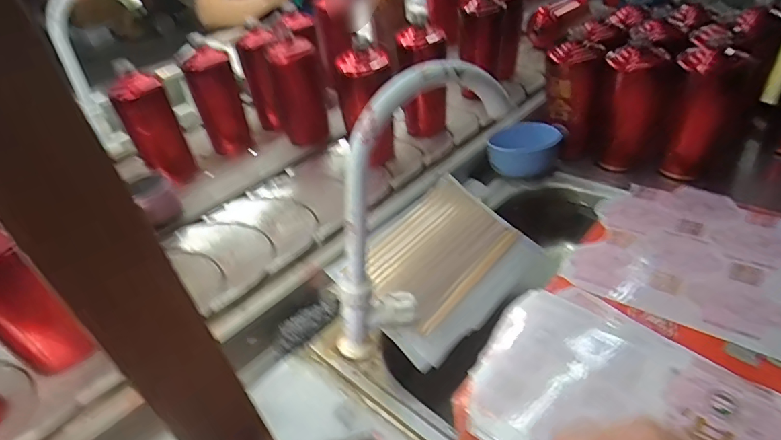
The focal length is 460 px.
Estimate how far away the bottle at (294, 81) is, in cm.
75.7
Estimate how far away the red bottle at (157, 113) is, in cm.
73.3
